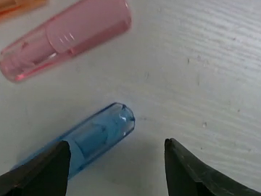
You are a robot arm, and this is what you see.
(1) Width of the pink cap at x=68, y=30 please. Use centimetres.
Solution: 2.6cm
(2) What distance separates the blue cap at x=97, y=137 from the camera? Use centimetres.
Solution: 16.6cm
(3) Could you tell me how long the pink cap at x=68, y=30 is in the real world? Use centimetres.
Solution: 8.5cm
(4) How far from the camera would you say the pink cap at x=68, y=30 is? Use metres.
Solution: 0.163m
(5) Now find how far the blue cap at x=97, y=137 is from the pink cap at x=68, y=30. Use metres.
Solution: 0.063m
